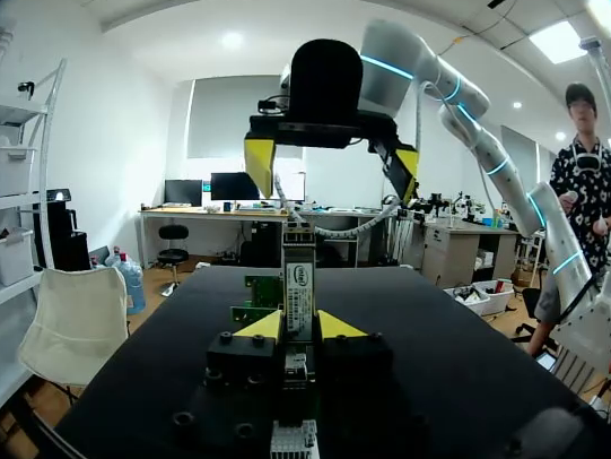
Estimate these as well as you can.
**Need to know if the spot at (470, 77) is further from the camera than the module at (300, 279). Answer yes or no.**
yes

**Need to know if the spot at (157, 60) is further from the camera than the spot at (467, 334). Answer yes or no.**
yes

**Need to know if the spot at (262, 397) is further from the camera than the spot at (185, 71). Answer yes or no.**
no

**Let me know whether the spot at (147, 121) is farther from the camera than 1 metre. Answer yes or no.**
yes

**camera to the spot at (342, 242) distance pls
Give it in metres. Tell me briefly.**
That's 2.88 metres.

